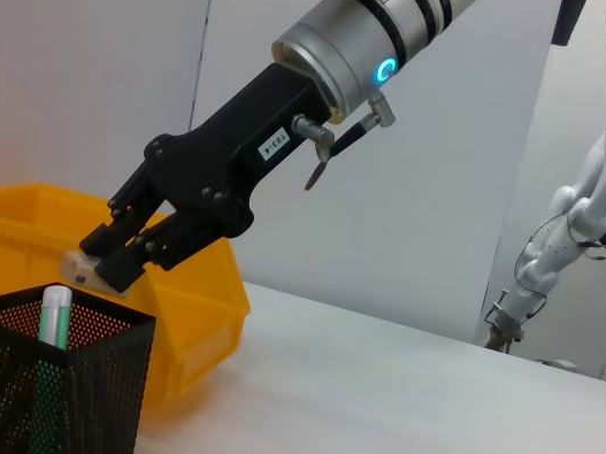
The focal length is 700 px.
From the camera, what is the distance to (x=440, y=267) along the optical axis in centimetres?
84.8

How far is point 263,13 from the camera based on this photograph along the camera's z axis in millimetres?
844

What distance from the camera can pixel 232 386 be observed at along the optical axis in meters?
0.568

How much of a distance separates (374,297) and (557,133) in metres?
1.832

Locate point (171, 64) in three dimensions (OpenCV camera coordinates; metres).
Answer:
(-0.150, -0.186, 0.803)

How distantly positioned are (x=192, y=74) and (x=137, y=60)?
137 millimetres

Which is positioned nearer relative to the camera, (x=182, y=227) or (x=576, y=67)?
(x=182, y=227)

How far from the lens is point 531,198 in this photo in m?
2.517

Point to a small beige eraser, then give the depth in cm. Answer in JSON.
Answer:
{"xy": [85, 268], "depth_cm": 40.6}

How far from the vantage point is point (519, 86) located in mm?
804

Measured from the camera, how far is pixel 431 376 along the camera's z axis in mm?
678

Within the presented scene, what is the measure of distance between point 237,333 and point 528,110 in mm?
447

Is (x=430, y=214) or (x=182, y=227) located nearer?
(x=182, y=227)

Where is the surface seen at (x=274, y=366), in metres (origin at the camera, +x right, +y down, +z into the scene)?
(-0.026, 0.126, 0.629)

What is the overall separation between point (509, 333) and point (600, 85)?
3.051ft

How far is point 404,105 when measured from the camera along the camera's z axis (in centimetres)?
82.9

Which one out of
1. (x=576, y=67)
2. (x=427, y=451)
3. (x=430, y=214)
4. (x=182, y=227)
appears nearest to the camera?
(x=182, y=227)

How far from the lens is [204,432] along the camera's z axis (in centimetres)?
48.7
